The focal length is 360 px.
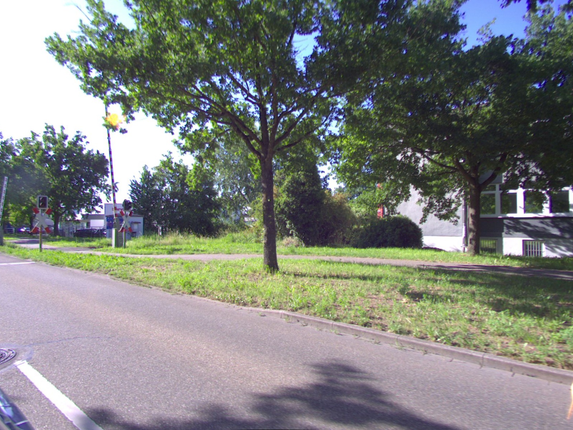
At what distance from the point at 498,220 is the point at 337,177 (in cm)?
1197

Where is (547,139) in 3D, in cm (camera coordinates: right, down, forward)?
(751, -210, 1054)

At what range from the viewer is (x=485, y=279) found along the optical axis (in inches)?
355

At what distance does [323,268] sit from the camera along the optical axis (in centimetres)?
1073

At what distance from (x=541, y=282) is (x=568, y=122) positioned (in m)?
5.47

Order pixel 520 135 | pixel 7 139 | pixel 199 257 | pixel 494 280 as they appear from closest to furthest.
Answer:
pixel 494 280, pixel 520 135, pixel 199 257, pixel 7 139

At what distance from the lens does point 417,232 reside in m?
20.9

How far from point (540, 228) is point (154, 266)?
2051 cm

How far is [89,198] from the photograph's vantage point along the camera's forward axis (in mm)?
45160

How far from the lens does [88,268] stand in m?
11.6

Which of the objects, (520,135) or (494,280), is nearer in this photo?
(494,280)

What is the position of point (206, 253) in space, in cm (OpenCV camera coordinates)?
(-399, 187, 1767)

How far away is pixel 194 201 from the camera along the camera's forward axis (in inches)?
1668

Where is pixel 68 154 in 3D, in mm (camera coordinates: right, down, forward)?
(-25631, -6913, 41221)

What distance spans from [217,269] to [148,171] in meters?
34.5

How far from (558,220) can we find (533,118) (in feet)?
37.9

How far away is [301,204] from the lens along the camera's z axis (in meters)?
21.4

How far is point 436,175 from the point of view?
11212 millimetres

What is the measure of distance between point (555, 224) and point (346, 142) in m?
13.7

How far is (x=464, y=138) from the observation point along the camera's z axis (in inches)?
458

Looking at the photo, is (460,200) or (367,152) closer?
(367,152)

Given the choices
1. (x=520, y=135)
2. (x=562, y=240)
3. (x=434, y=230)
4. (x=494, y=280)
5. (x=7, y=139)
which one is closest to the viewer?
(x=494, y=280)
